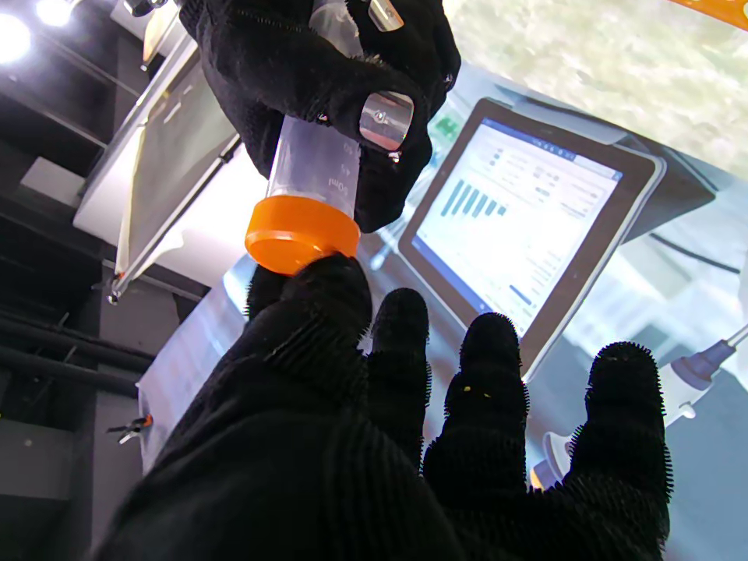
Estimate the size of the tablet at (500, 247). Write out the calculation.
Real size ≈ 37.5 cm
Endpoints: (457, 317), (573, 133)
Apparent size = sqrt((573 - 457)^2 + (317 - 133)^2) = 218 px
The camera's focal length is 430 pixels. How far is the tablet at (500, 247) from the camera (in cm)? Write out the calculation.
Distance = focal length * real size / apparent size = 430 * 37.5 / 218 = 74.0 cm
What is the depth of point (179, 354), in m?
1.18
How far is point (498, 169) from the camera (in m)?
0.81
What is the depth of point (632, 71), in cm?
42.1
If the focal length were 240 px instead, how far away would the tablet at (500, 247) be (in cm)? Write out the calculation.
Distance = focal length * real size / apparent size = 240 * 37.5 / 218 = 41.3 cm
